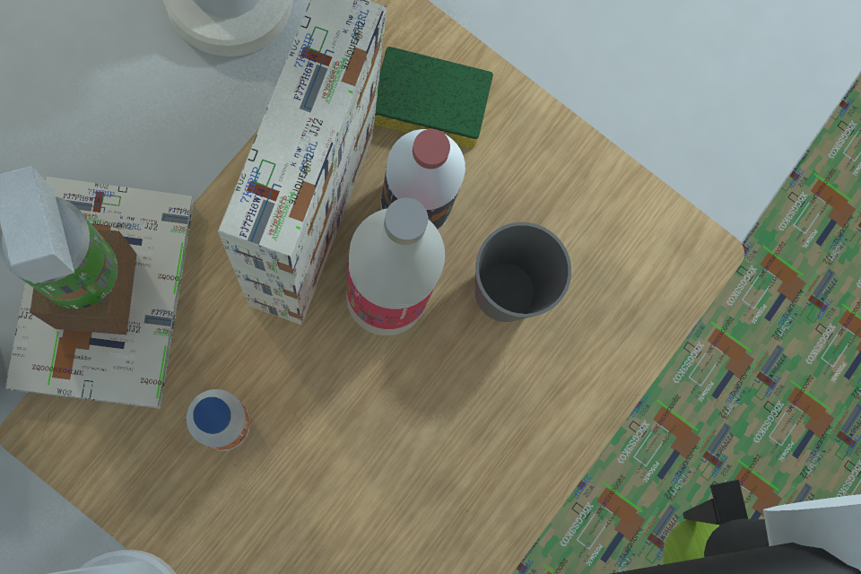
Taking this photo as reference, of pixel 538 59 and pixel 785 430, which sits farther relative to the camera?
pixel 785 430

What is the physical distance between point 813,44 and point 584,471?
1.639 feet

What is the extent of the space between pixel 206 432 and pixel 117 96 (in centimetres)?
36.0

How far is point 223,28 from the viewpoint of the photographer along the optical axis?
1.091 meters

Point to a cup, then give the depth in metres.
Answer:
[521,272], 1.103 metres

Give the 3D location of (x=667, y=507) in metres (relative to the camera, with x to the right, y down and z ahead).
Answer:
(0.389, 0.361, 1.885)

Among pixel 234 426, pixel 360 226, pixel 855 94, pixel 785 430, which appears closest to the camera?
pixel 360 226

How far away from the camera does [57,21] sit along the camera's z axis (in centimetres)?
111.5

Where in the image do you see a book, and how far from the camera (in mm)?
[151, 313], 1051 mm

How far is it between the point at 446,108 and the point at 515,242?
0.151 metres

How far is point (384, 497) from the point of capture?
105.6cm

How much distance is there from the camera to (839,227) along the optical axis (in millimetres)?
2001

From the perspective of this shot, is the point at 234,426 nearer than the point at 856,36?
Yes

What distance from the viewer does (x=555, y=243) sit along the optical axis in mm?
1009

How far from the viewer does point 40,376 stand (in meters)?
1.032

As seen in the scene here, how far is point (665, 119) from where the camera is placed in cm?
114.9

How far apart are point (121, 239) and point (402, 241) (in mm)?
306

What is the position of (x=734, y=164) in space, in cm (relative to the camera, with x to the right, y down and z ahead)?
(30.4, -12.2, 114.6)

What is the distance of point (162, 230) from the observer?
1066mm
